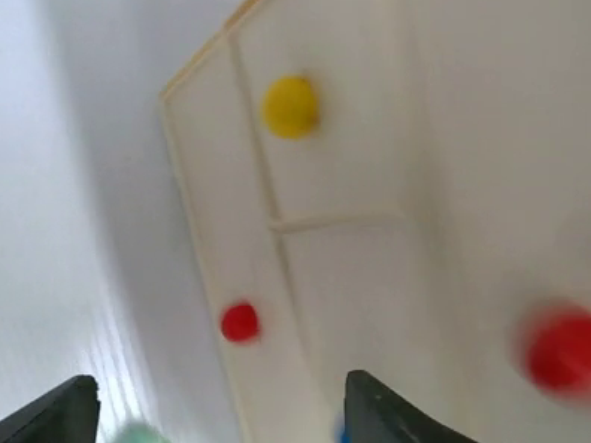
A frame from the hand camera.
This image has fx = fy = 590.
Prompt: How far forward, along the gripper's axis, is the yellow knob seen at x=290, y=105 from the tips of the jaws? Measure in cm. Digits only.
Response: 8.2

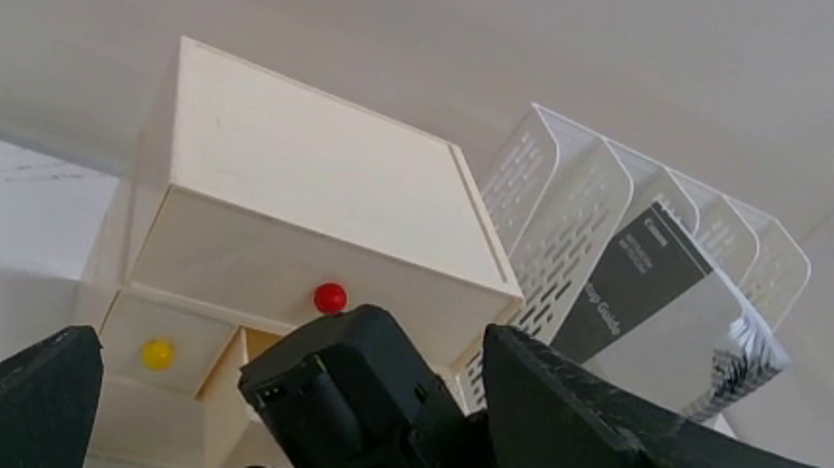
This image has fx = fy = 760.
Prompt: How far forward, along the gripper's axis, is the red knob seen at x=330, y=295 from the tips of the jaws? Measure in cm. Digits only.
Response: 17.6

